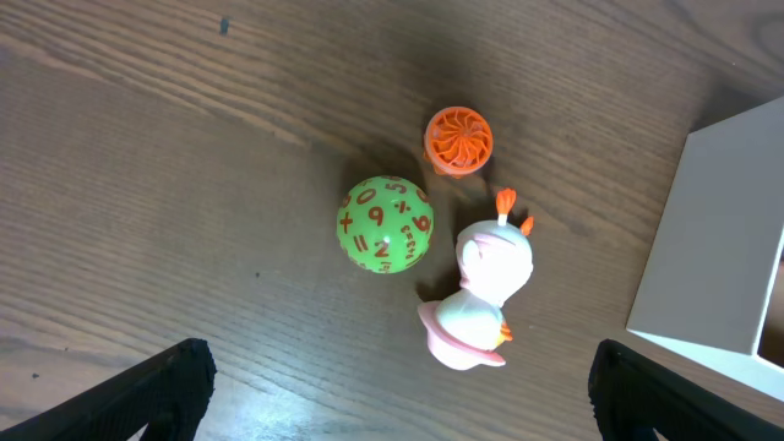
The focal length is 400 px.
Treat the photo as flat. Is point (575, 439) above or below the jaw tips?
Below
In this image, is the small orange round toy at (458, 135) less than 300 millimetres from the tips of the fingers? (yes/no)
Yes
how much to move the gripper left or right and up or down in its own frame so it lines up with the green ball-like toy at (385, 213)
Left: 5 millimetres, down: 30 millimetres
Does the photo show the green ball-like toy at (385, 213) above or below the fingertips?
Above
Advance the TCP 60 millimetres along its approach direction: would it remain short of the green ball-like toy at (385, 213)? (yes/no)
Yes
